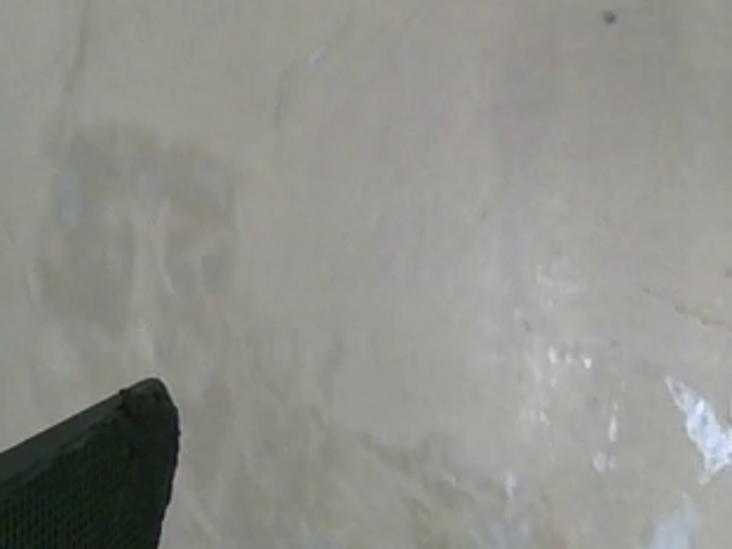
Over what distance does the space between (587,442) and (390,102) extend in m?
0.115

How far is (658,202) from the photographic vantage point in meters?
0.267

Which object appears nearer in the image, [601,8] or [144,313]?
[601,8]

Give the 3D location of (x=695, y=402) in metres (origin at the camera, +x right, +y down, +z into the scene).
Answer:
(0.092, 0.036, 0.271)

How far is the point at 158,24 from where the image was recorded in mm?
335

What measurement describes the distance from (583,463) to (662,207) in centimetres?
7.9

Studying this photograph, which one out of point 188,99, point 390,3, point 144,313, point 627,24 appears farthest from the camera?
point 144,313

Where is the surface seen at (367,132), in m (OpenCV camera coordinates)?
(0.002, -0.043, 0.305)

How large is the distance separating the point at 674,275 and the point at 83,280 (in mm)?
206

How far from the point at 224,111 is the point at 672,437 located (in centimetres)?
17.1

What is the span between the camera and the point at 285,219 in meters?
0.324

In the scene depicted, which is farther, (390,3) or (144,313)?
(144,313)

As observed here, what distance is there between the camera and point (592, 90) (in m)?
0.270

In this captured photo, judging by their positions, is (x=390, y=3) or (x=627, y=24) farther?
(x=390, y=3)

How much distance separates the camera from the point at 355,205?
1.022 feet

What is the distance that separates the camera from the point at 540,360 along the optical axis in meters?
0.291

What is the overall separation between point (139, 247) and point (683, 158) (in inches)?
7.31

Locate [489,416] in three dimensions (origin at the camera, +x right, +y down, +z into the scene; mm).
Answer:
(38, 42, 302)

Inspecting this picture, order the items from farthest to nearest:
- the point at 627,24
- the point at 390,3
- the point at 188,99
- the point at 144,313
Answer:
the point at 144,313
the point at 188,99
the point at 390,3
the point at 627,24

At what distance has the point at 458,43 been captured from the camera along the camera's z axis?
11.28 inches

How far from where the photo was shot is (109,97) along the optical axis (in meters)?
0.349

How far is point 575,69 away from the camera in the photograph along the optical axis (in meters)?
0.271

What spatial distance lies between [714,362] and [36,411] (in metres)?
0.245
